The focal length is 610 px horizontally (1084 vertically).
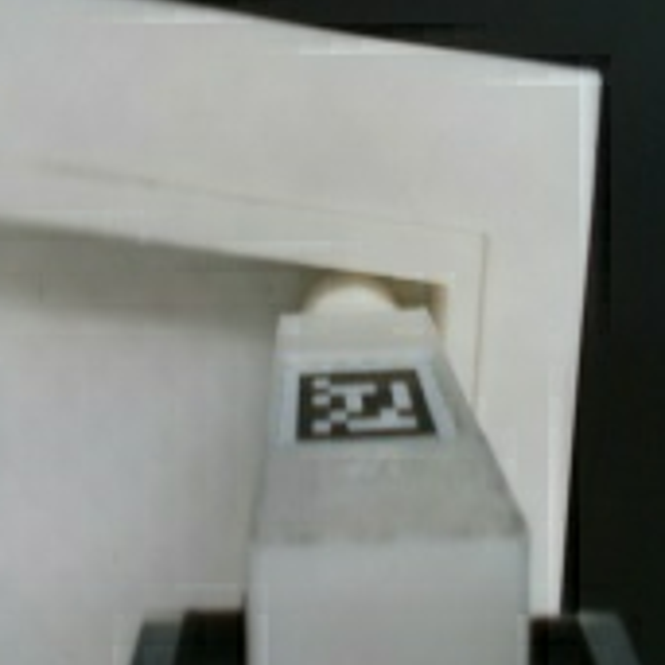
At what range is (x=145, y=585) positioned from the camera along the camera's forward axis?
0.165m

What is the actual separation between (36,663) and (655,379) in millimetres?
168

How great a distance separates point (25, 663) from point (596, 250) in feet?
0.533

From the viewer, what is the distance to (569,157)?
0.124 m

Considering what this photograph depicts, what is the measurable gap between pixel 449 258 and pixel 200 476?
0.074 m

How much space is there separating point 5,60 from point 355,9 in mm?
77

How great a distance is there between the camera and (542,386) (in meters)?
0.129

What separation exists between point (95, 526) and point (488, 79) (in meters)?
0.117

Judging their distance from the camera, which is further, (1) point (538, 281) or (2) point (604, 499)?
(2) point (604, 499)

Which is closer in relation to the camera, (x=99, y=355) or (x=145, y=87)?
(x=145, y=87)

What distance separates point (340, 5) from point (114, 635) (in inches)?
4.35

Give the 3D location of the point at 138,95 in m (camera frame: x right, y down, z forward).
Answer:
(-0.040, -0.027, 0.126)

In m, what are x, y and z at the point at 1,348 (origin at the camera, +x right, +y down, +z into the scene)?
(-0.085, 0.002, 0.160)

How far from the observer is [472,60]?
0.405 ft

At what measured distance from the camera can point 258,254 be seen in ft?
0.421

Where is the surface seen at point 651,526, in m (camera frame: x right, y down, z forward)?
(0.083, 0.028, 0.160)

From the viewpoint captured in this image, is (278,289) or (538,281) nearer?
(538,281)

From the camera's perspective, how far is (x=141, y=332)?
15.8 centimetres

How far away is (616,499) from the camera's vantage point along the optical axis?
16.0cm

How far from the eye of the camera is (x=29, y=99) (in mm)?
127

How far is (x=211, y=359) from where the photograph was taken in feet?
0.517
